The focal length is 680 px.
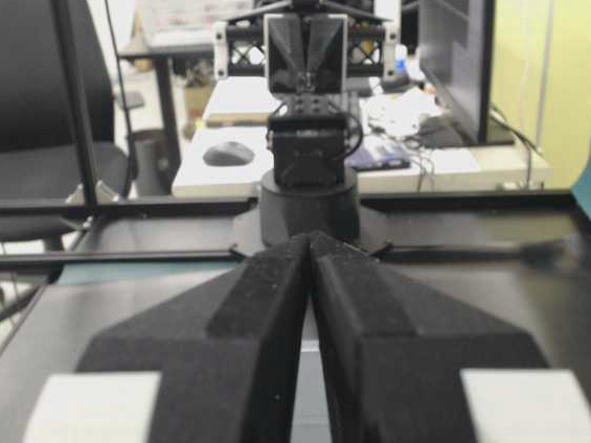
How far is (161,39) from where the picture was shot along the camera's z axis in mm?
1940

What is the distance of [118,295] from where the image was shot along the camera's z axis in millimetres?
743

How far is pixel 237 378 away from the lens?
0.260 feet

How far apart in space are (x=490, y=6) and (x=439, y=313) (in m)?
0.994

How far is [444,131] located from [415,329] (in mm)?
1238

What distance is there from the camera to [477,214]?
90.5cm

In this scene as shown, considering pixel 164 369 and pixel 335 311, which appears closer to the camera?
pixel 164 369

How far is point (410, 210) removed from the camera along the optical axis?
3.020ft

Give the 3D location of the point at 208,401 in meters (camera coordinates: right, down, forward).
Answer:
(-0.010, 0.021, 0.078)

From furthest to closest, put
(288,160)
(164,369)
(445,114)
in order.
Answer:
(445,114) → (288,160) → (164,369)

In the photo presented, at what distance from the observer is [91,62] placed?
5.439 ft

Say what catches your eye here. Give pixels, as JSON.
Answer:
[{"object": "desk", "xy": [252, 181]}]

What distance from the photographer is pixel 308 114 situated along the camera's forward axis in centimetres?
71.9

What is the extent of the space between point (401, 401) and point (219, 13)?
195.2 centimetres

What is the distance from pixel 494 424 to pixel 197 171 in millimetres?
1119

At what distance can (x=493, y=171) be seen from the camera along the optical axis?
3.720 ft

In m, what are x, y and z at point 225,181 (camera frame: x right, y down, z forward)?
(-0.117, -0.067, 1.137)

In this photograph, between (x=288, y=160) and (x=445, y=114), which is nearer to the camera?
(x=288, y=160)
